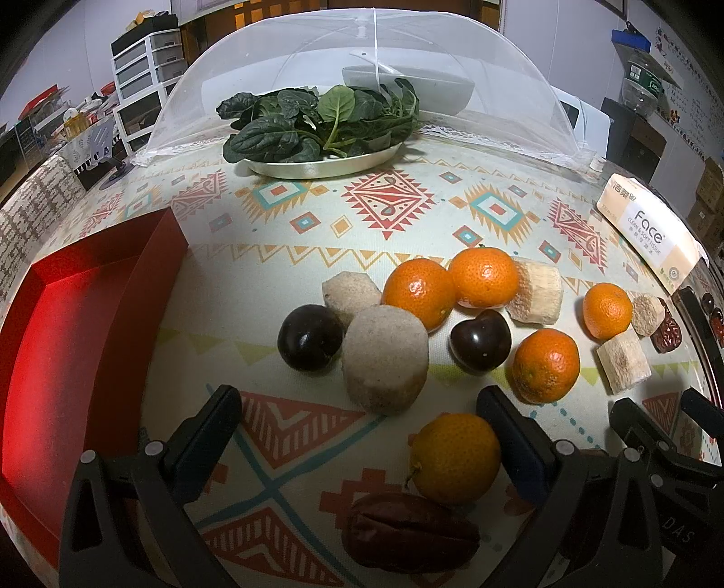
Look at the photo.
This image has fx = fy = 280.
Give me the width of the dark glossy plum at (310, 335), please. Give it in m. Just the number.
0.025
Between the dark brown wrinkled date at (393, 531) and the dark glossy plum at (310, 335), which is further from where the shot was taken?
dark glossy plum
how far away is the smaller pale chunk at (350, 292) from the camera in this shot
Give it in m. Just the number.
0.124
